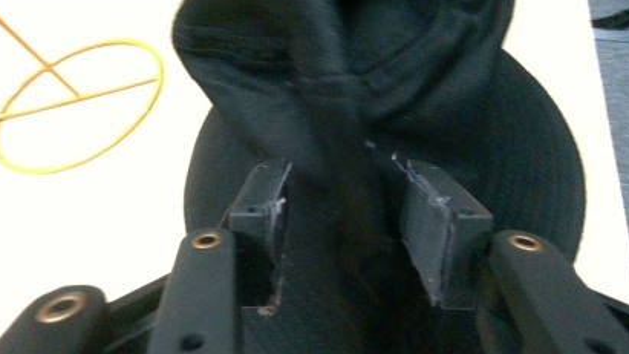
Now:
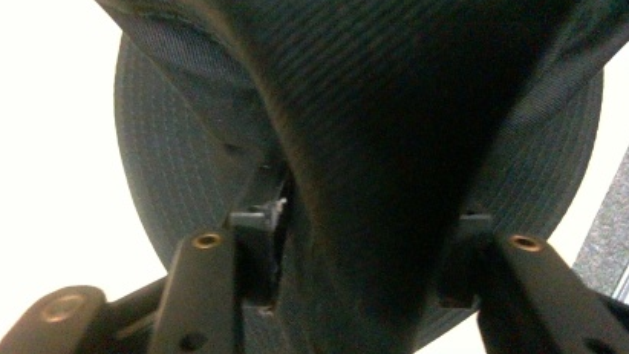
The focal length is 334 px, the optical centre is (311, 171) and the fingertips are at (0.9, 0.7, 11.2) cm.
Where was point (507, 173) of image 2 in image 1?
[506, 174]
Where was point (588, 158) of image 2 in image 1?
[581, 165]
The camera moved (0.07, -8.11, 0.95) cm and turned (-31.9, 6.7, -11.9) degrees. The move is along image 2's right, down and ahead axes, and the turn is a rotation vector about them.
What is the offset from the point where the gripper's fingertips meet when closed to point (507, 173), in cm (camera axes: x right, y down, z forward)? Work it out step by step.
In image 1: (506, 174)
Lens distortion: small
With the camera's turn undone = (506, 174) rotated by (31.9, -6.7, 11.9) degrees = (492, 18)
Parallax in y = 18 − 173 = -155 px
Pixels from centre = 18 − 171 = -153 px
Depth = (focal length × move down − pixels from centre × move ahead) ÷ parallax = (334 × (-8.11) − (-153) × 0.95) ÷ (-155) = (-2708.74 − (-145.35)) ÷ (-155) = -2563.39 ÷ (-155) = 16.5 cm
Right of the camera = (x − centre x) × depth ÷ focal length = (507 − 311) × 16.5 ÷ 334 = 9.7 cm
Down from the camera = (y − centre y) × depth ÷ focal length = (173 − 171) × 16.5 ÷ 334 = 0.1 cm
From the fingertips = (right, down, depth) − fingertips = (9.7, 0.1, 16.5) − (0.9, 0.7, 11.2) = (8.8, -0.6, 5.3) cm
Between the fingers? no
